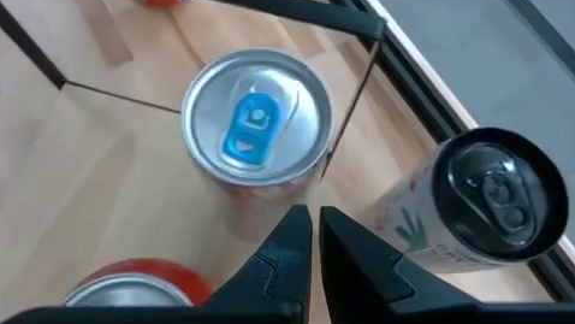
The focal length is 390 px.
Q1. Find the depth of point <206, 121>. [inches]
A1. roughly 5.2 inches

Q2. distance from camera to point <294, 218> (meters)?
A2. roughly 0.095 meters

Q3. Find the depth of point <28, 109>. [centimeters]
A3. roughly 32.2 centimeters

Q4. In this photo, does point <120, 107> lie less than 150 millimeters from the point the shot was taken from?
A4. no

